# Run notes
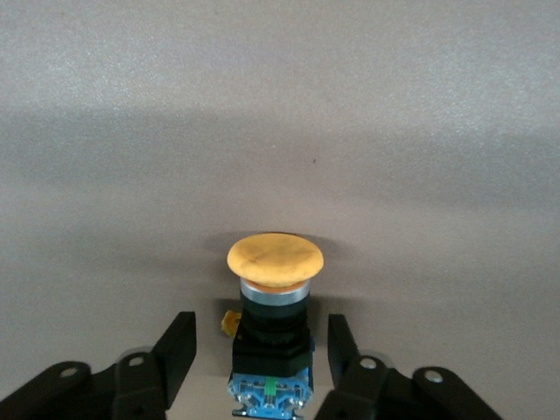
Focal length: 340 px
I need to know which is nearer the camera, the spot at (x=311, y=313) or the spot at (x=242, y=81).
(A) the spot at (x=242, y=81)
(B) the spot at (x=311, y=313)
A
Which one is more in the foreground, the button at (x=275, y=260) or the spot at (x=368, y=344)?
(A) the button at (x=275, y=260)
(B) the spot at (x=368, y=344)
A
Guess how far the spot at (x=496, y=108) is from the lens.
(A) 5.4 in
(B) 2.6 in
A
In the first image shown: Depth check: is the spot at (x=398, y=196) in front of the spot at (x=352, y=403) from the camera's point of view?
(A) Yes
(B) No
B
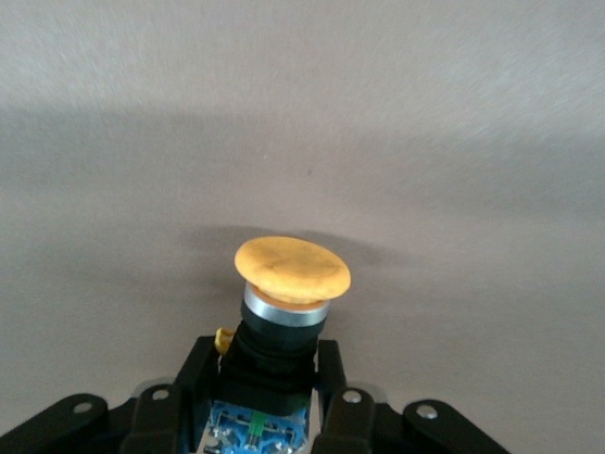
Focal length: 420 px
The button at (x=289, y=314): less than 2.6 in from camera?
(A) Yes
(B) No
B
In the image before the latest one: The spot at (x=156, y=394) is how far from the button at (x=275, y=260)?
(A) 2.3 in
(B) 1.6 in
A
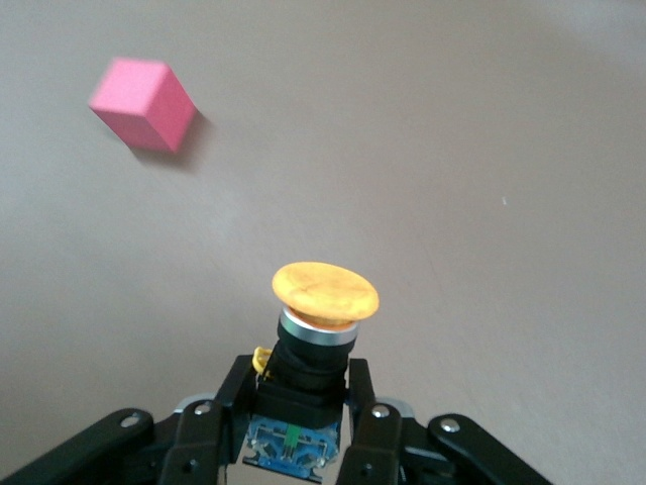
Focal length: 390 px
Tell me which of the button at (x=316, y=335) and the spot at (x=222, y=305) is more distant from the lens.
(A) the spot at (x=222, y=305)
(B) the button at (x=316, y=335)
A
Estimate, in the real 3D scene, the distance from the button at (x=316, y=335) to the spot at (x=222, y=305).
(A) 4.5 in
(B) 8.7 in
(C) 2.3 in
B
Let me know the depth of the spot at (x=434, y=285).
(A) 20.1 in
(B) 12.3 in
B
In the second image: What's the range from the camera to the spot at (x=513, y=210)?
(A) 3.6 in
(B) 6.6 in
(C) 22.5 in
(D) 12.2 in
B
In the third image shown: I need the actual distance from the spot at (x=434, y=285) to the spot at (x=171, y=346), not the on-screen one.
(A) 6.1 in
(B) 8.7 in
B
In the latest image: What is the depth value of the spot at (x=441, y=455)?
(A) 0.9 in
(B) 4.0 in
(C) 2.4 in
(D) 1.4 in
B
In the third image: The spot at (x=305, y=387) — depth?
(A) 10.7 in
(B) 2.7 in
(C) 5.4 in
C
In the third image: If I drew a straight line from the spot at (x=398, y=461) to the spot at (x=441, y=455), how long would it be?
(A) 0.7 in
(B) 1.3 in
A
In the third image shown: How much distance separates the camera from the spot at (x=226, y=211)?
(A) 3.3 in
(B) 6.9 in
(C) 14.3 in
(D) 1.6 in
C
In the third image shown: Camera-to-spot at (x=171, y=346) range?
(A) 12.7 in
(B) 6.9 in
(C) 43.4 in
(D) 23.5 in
A
